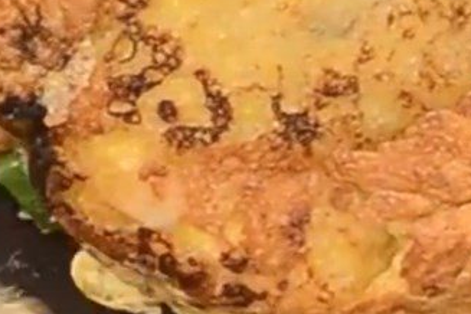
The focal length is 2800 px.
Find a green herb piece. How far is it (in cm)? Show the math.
Location: (22, 187)
Opposite edges: (2, 156), (48, 231)
Span in the image = √((48 − 2)² + (231 − 156)²) = 88 px
Physical span ≈ 1.8 cm
Distance = focal length × physical span ÷ span in the image = 2800 × 1.8 ÷ 88 = 57.3 cm
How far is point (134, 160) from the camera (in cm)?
54.1
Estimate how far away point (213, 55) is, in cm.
54.5
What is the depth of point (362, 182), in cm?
53.9
